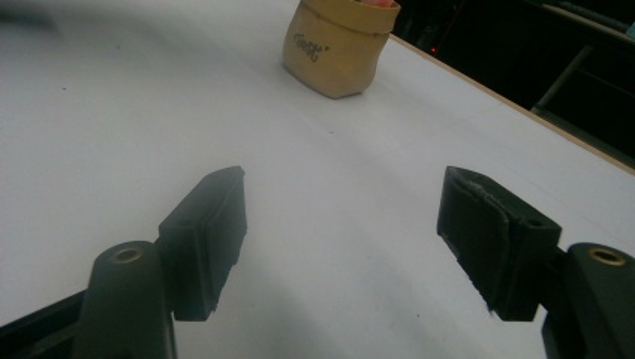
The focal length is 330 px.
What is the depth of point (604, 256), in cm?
6.3
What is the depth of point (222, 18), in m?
0.348
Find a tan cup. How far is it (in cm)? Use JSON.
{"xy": [339, 47], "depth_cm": 24.8}
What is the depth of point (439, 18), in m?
1.812
